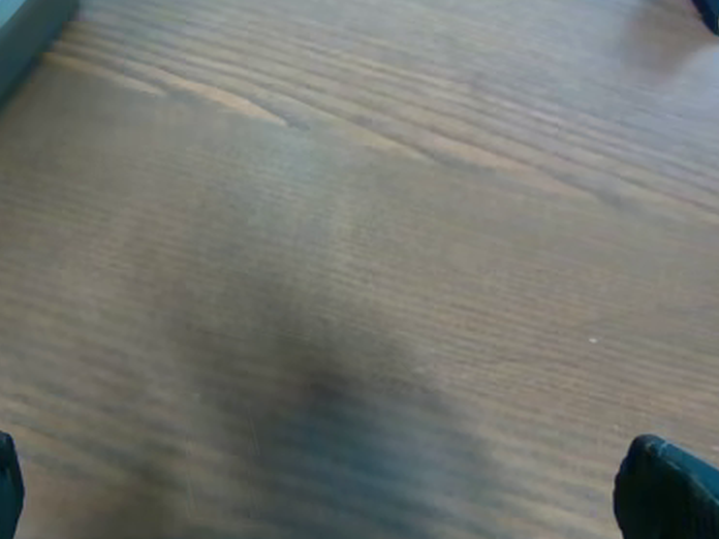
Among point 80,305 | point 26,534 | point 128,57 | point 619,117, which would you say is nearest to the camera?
point 26,534

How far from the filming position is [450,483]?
0.21m

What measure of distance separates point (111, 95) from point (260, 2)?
11.5 cm

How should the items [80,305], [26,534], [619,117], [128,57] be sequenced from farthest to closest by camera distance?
[619,117] > [128,57] > [80,305] > [26,534]

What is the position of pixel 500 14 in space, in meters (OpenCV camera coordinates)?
(0.088, -0.161, 0.397)

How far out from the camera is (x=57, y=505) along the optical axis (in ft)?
0.60

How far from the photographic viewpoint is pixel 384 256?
26.4 centimetres

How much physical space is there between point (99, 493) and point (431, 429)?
0.363ft

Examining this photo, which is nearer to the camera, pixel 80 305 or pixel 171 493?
pixel 171 493

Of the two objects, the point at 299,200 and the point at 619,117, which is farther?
the point at 619,117

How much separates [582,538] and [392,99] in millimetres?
215

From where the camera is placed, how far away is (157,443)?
0.20 m

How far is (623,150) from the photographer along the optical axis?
13.48 inches

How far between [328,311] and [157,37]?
179 millimetres

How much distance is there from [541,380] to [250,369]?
0.11m

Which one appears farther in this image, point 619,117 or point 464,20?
point 464,20

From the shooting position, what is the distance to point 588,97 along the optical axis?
14.31 inches

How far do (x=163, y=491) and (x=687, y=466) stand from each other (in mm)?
154

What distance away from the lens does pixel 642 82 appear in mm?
385

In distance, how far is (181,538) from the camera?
0.608 feet

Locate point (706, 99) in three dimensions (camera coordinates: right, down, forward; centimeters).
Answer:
(20.8, -10.3, 39.0)

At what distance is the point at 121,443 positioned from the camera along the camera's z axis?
19.7 centimetres

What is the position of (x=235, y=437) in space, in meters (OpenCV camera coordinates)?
(-0.041, 0.055, 0.207)
